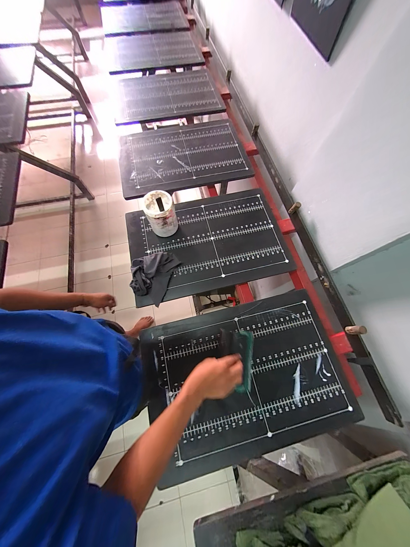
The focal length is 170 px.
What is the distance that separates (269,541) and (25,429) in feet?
2.024

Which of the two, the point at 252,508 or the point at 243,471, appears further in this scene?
the point at 243,471

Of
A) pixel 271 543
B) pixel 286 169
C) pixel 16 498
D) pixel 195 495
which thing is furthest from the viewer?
pixel 195 495

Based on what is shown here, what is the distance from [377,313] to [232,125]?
1121mm

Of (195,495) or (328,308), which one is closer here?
(328,308)

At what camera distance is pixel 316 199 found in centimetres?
65.4

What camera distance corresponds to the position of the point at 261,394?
51.6 centimetres

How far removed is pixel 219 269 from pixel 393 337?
0.614 m

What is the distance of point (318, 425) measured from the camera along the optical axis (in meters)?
0.499

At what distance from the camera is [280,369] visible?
540 millimetres

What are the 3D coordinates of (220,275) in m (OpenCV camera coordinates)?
(0.056, 0.008, 0.637)

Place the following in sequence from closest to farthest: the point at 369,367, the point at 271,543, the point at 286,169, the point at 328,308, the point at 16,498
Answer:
the point at 16,498 < the point at 271,543 < the point at 369,367 < the point at 328,308 < the point at 286,169

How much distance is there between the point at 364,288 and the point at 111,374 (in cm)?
82.6

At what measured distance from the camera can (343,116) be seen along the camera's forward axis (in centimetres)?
48.9

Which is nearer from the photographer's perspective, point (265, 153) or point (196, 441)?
point (196, 441)

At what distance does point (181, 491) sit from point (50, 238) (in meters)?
2.444

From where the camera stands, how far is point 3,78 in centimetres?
138.7

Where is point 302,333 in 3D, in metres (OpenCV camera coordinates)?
(0.326, 0.199, 0.578)

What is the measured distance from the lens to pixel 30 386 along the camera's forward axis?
215 mm

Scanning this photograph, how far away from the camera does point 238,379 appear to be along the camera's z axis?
1.470 feet

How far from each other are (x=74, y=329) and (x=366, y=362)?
2.670 feet

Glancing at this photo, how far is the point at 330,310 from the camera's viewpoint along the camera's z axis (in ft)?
2.521

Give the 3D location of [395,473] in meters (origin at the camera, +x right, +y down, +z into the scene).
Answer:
(0.489, 0.513, 0.446)
